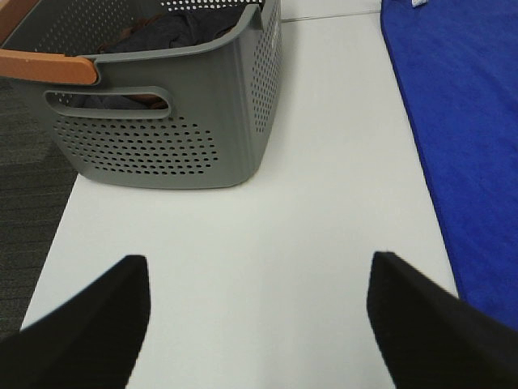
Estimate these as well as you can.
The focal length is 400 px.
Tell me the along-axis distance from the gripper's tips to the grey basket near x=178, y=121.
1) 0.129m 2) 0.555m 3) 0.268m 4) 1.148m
3
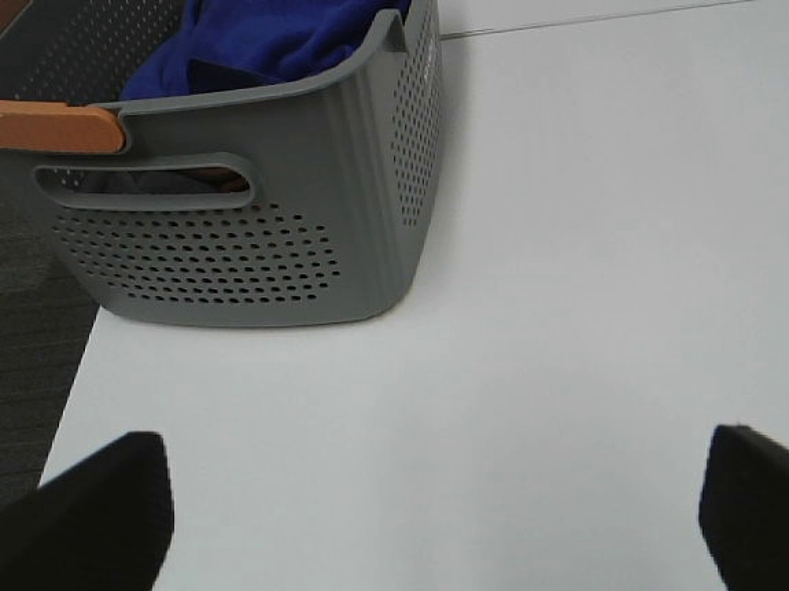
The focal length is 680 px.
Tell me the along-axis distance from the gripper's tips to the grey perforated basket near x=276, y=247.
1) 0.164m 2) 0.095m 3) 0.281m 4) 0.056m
3
